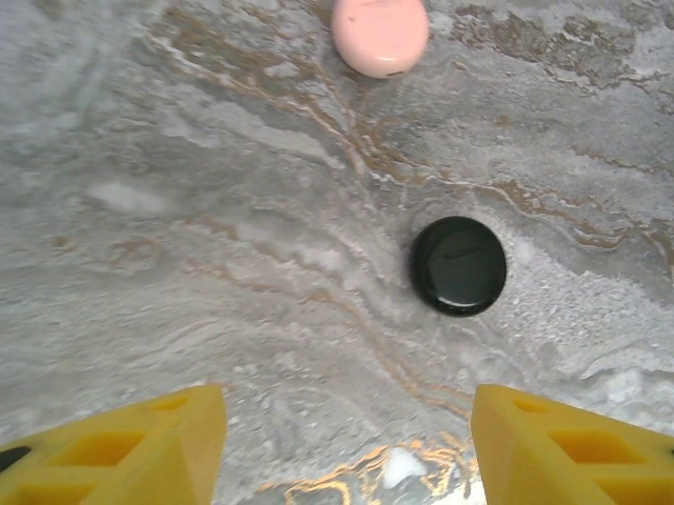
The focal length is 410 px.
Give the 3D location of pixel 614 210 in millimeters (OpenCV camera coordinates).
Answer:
(161, -24, 236)

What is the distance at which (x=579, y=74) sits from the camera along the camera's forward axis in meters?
0.241

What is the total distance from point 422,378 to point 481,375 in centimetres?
3.2

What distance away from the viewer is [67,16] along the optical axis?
7.58 inches

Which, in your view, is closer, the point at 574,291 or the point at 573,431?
the point at 573,431

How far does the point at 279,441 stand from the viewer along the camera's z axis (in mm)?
190

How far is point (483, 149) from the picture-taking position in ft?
0.736

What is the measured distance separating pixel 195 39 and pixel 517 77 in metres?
0.175

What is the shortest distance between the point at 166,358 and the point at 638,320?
252mm

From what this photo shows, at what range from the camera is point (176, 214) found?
19.2 cm

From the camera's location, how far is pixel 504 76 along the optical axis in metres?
0.231

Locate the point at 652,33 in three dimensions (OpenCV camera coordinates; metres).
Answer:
(0.196, -0.136, 0.253)

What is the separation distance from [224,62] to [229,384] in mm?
156

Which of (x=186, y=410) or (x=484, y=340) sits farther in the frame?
(x=484, y=340)

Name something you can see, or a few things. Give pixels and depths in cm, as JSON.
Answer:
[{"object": "round pink case", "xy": [379, 35], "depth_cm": 19.7}, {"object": "round glossy black charging case", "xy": [457, 265], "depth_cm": 19.7}]

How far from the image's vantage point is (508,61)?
232mm

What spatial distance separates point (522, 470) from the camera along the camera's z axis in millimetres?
65

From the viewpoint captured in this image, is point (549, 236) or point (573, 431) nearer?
point (573, 431)
